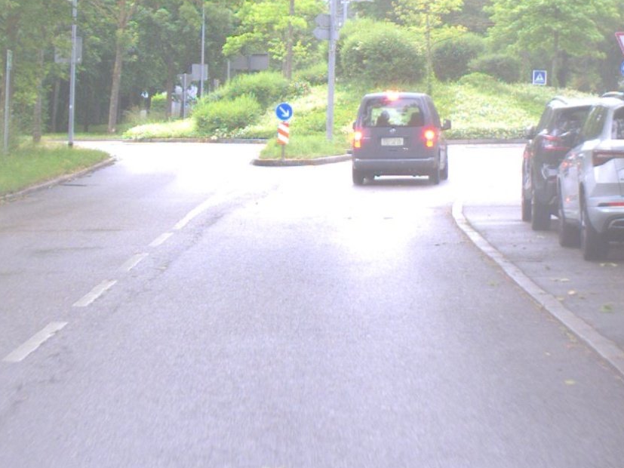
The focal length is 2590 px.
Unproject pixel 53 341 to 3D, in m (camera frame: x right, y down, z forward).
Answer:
(-1.69, 0.70, 16.83)

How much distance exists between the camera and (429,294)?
20.5m

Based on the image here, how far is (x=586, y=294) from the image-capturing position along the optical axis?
19818 mm

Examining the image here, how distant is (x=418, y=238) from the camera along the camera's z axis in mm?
28797

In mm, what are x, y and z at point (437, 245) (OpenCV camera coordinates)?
(1314, 123, 27249)

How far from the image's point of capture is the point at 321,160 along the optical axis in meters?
61.2

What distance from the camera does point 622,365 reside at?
15.0 m

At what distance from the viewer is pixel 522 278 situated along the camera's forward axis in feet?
73.3

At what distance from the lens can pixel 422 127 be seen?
50868mm

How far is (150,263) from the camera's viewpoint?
2468 cm

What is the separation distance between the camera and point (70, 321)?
18.0 metres
